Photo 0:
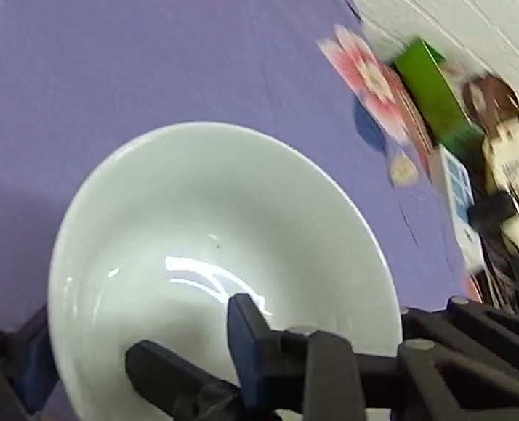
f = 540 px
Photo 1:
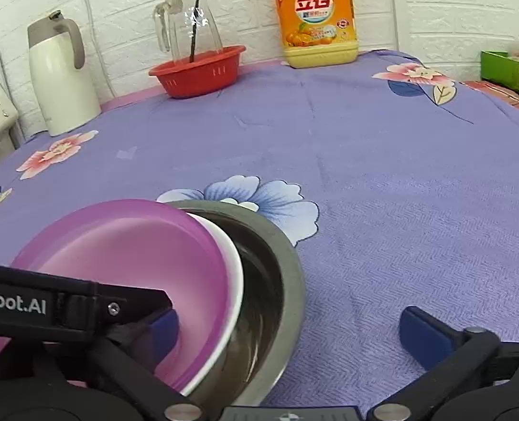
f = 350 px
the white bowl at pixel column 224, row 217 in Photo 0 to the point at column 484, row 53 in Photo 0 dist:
97 centimeters
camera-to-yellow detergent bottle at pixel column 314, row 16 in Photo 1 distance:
57 centimeters
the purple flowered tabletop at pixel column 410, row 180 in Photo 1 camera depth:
24 centimeters
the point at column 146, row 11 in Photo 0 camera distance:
37 centimeters
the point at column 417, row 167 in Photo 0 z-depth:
54 centimeters
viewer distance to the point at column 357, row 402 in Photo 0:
8 centimeters
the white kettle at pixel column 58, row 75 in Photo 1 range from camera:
60 centimeters
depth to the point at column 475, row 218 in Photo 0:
72 centimeters
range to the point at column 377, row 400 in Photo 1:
12 centimeters
